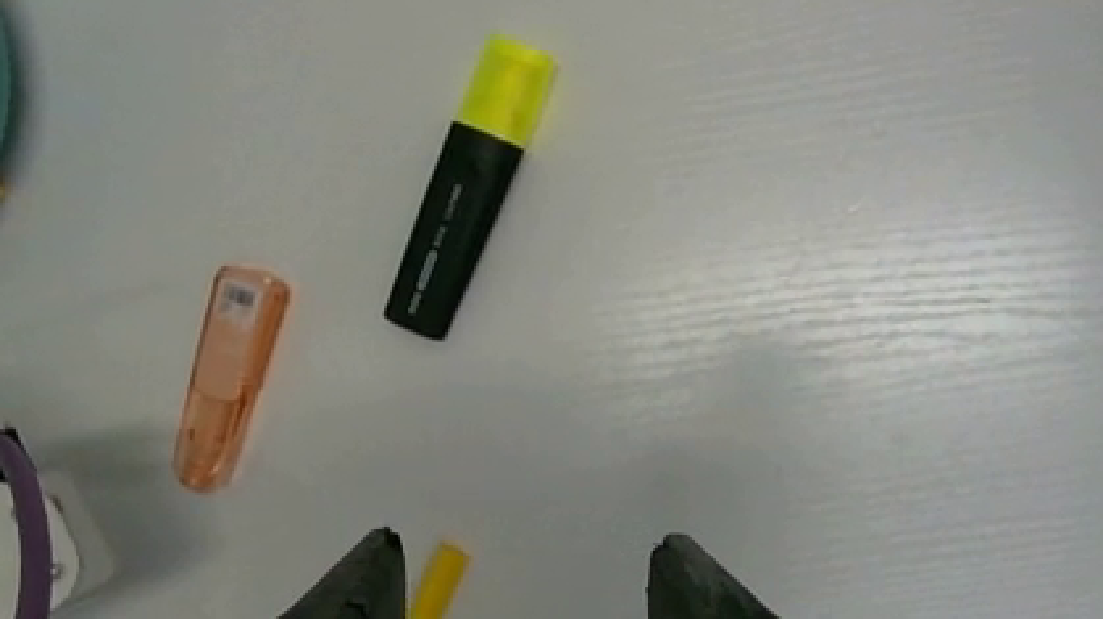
Q: Quick one: tapping the orange marker at (230, 375) to move it nearer the black-yellow marker at (467, 190). right or left side, as seen in the image?
A: Left
Q: Between the yellow-tipped pen at (435, 586) and the orange marker at (230, 375), which would min() with key set to pixel x return, the yellow-tipped pen at (435, 586) or the orange marker at (230, 375)?
A: The orange marker
